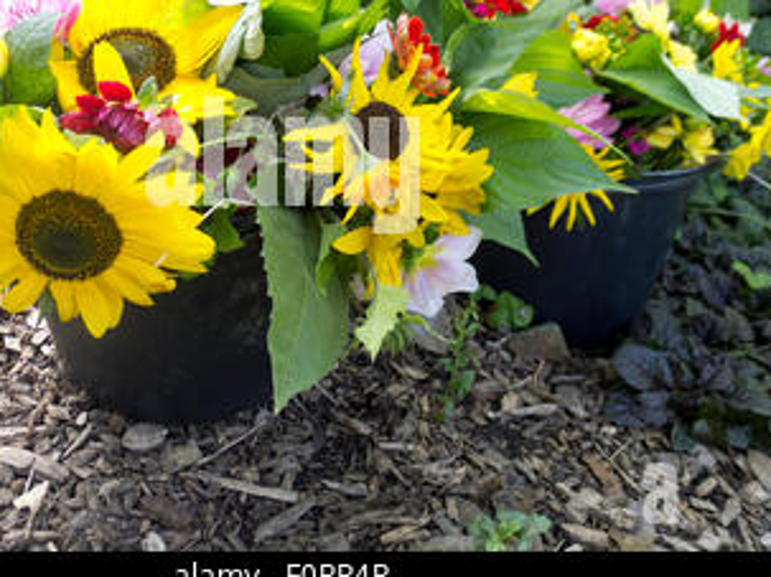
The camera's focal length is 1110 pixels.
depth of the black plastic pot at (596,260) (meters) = 0.993
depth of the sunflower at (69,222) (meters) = 0.576
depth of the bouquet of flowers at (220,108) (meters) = 0.610
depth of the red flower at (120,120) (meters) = 0.580
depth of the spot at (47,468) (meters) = 0.772
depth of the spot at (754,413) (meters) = 0.928
